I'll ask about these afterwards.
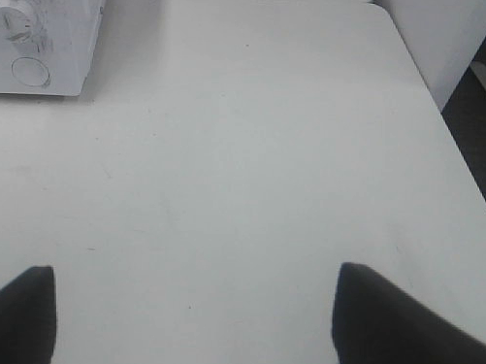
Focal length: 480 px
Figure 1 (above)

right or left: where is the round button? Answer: left
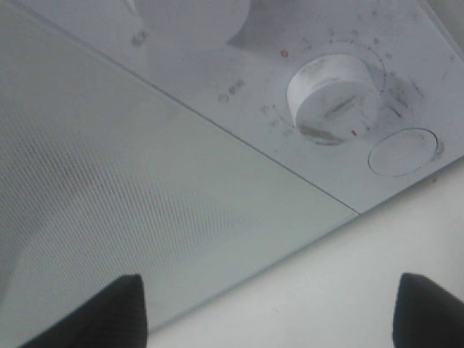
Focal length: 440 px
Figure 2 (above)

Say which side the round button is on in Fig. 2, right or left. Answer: right
